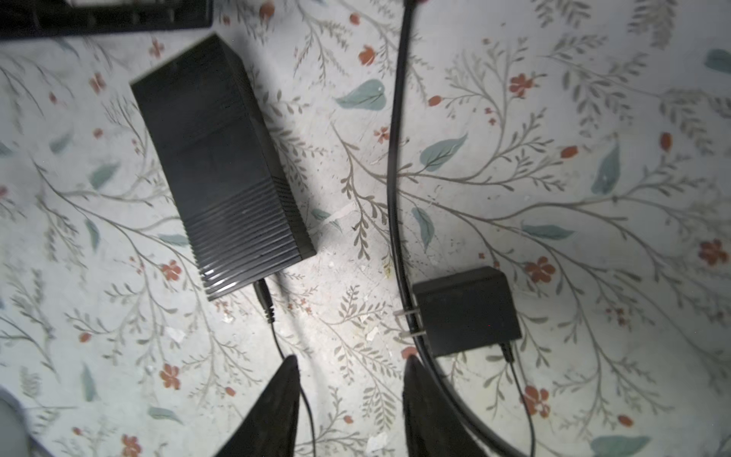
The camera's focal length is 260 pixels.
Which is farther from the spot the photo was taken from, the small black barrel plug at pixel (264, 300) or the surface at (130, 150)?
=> surface at (130, 150)
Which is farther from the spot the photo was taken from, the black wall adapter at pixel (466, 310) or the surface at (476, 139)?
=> surface at (476, 139)
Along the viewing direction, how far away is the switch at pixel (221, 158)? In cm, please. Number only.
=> 15.6
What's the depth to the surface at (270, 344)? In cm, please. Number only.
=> 18.0
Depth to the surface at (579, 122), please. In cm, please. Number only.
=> 15.2
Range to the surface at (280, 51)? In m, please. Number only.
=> 0.176
